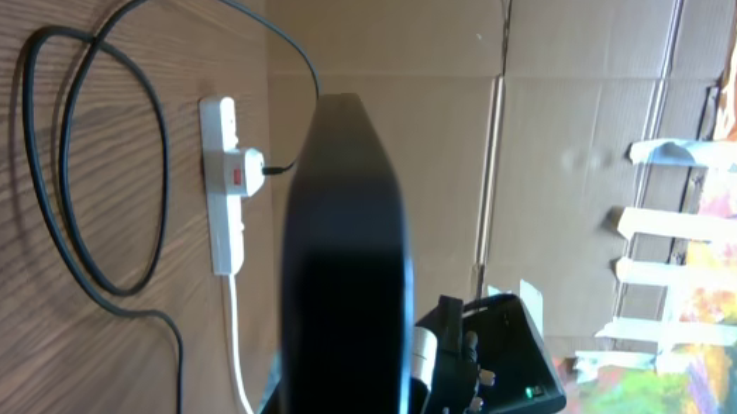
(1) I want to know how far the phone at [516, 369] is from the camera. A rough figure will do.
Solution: ~0.25 metres
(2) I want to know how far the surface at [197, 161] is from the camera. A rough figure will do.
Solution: ~0.48 metres
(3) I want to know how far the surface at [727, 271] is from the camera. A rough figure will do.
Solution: ~1.01 metres
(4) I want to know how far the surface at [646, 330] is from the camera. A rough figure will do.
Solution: ~1.04 metres
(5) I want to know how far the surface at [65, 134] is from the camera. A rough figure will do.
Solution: ~0.24 metres
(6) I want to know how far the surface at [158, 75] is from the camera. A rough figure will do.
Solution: ~0.38 metres
